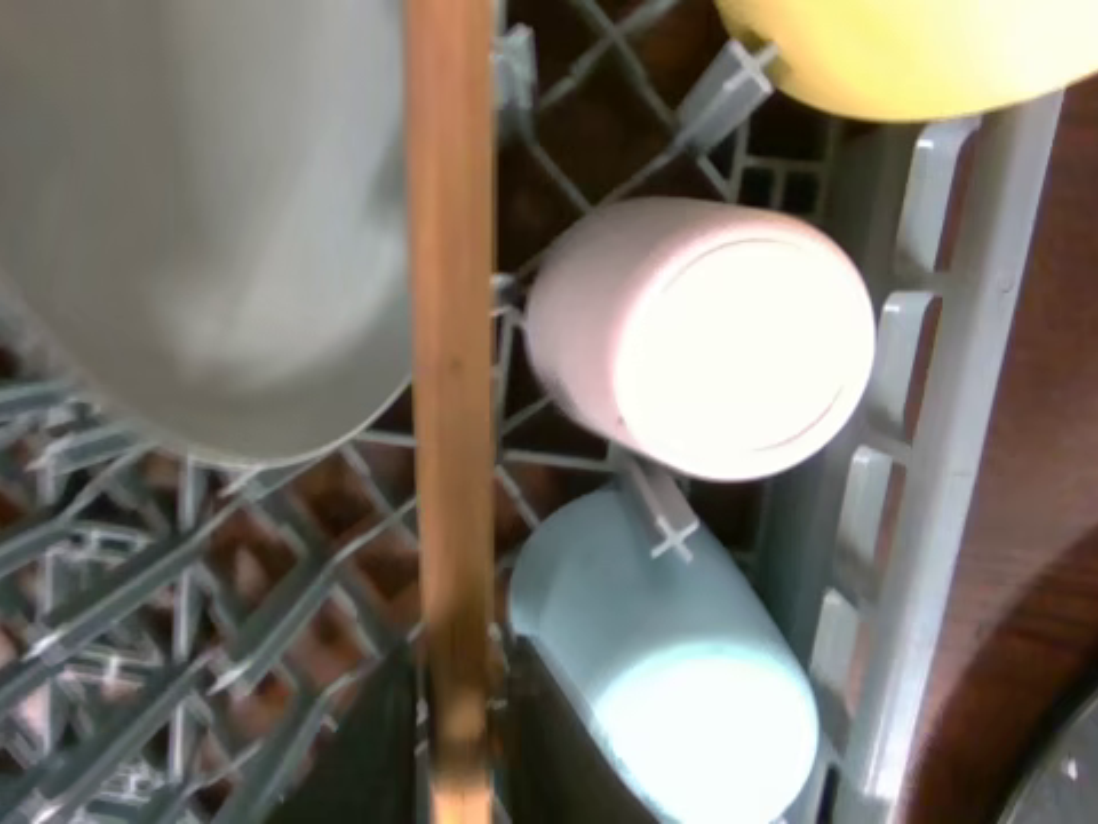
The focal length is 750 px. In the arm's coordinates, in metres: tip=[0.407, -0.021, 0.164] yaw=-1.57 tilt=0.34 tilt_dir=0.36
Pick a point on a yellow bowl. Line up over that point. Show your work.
Yellow bowl: at (881, 58)
Where the gripper would land: (524, 447)
Gap right in the image ≈ 0.070 m
Gap up in the image ≈ 0.095 m
Image right, in the arm's axes = (cos(yaw), sin(yaw)) = (cos(-1.57), sin(-1.57)) = (0.001, -1.000)
Image up, in the arm's axes = (-sin(yaw), cos(yaw)) = (1.000, 0.001)
Move = gap right · image right + gap up · image up = 0.070 · (0.001, -1.000) + 0.095 · (1.000, 0.001) = (0.095, -0.070) m
New position = tip + move = (0.407, -0.021) + (0.095, -0.070) = (0.502, -0.091) m
Length of the move = √(0.095² + (-0.070)²) = 0.118 m
Lined up before the move (within 0.02 m)? 0.118 ≥ 0.02, so no
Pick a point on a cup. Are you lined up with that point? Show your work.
Cup: at (698, 298)
Where the gripper would land: (524, 447)
Gap right in the image ≈ 0.039 m
Gap up in the image ≈ 0.050 m
Image right, in the arm's axes = (cos(yaw), sin(yaw)) = (cos(-1.57), sin(-1.57)) = (0.001, -1.000)
Image up, in the arm's axes = (-sin(yaw), cos(yaw)) = (1.000, 0.001)
Move = gap right · image right + gap up · image up = 0.039 · (0.001, -1.000) + 0.050 · (1.000, 0.001) = (0.050, -0.039) m
New position = tip + move = (0.407, -0.021) + (0.050, -0.039) = (0.457, -0.060) m
Length of the move = √(0.050² + (-0.039)²) = 0.063 m
Lined up (within 0.02 m)? 0.063 ≥ 0.02, so no
